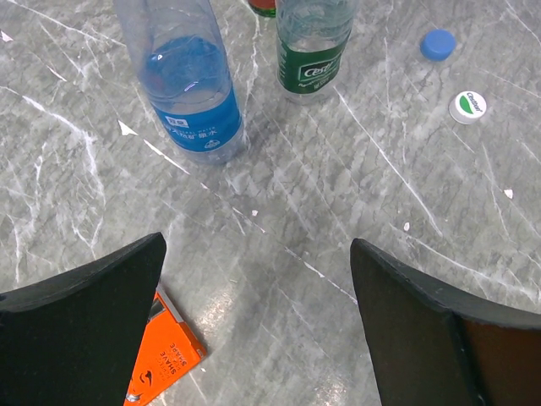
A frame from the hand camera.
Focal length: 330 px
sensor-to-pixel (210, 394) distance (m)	0.27
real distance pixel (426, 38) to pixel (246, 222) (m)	0.28
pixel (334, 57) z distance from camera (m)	0.28
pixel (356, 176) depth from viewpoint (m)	0.32
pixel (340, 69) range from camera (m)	0.35
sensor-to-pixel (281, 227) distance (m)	0.31
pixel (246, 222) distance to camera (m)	0.31
